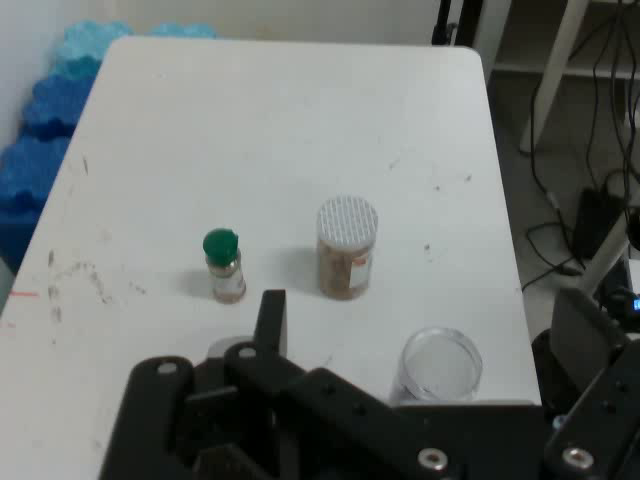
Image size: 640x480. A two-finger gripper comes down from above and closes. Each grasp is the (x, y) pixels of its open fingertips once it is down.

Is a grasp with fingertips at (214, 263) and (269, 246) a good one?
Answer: No

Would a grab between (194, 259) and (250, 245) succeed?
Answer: Yes

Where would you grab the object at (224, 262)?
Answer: [[197, 264], [250, 252]]

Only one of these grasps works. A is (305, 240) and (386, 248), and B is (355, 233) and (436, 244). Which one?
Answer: A

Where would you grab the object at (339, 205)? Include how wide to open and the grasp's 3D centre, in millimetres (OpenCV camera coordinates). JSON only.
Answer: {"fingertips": [[307, 233], [385, 238]], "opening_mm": 83, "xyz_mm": [28, -4, 644]}

